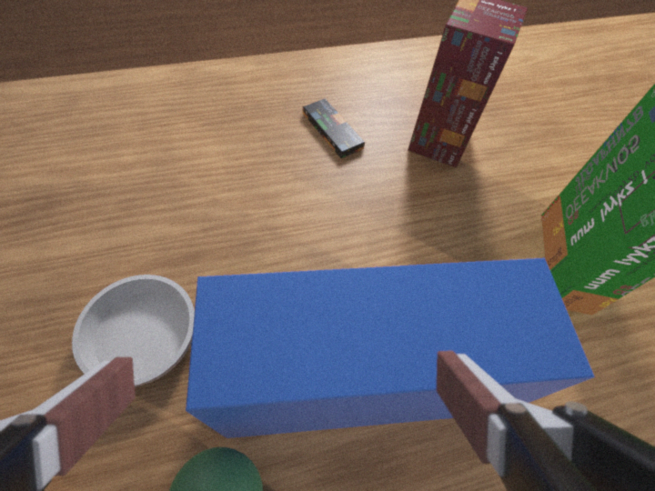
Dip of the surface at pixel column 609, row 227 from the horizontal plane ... 90°
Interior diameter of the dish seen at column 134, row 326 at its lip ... 8.1 cm
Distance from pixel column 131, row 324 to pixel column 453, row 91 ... 34.3 cm
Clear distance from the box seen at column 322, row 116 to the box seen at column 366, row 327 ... 19.5 cm
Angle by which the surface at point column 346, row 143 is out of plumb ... 89°
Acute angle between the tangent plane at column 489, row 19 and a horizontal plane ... 0°
